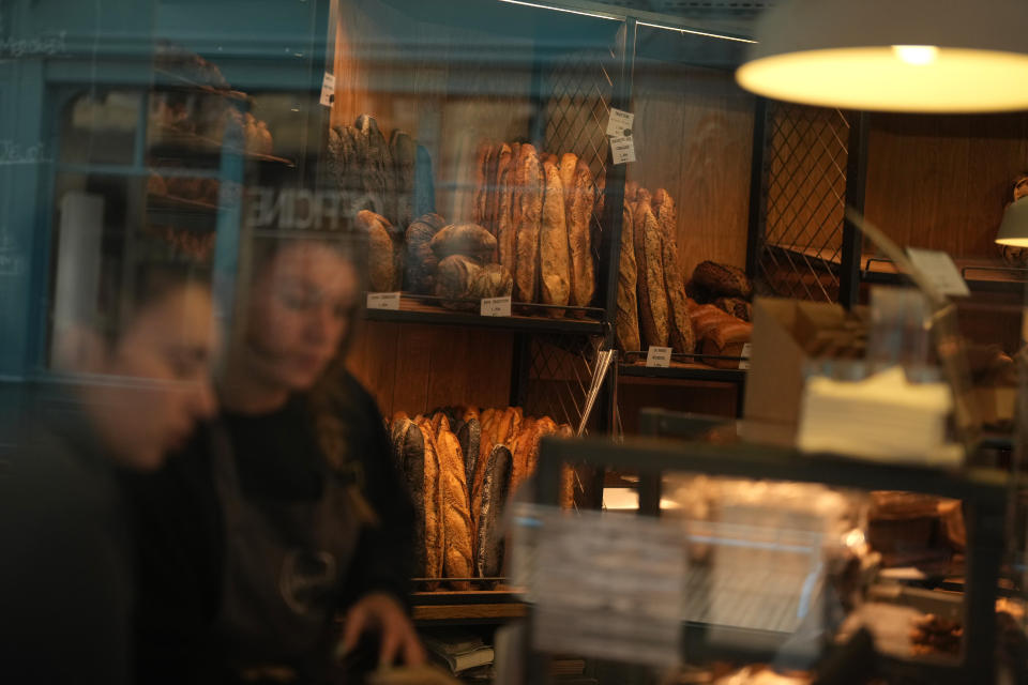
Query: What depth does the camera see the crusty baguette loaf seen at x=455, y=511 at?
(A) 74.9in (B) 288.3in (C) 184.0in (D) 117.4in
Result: (C)
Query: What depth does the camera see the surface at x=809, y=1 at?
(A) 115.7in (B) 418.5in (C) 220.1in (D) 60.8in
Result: (A)
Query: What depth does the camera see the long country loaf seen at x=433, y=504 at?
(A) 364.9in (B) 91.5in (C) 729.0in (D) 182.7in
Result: (D)
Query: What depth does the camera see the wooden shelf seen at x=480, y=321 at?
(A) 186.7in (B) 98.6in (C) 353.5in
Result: (A)
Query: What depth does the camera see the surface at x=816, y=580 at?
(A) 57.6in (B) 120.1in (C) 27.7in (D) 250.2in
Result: (B)
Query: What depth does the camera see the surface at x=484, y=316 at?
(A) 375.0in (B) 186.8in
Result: (B)
